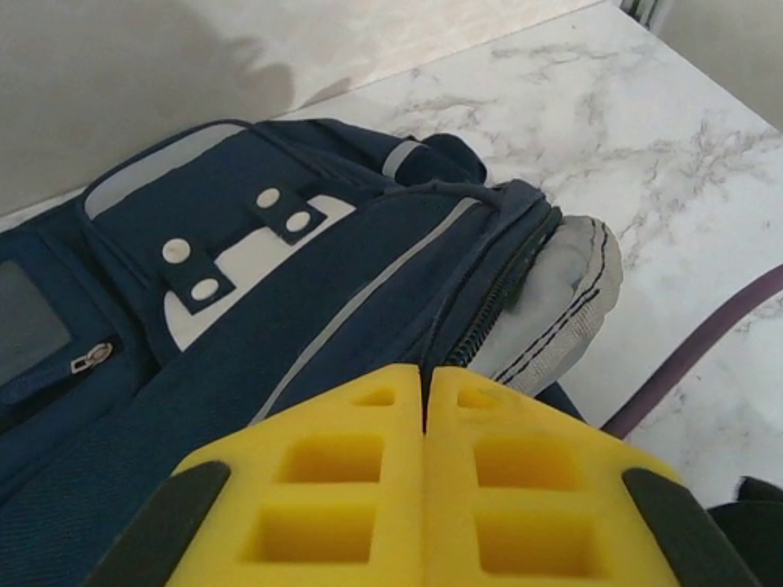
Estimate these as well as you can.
- What's the lateral misalignment of the grey reflective strip near [151, 166] relative to the jaws?
- Just about 17.3 cm to the left.
- If the hand keeps moving straight where it points, how far until the fingertips are level with the grey reflective strip near [151, 166]?
- Around 27.2 cm to go.
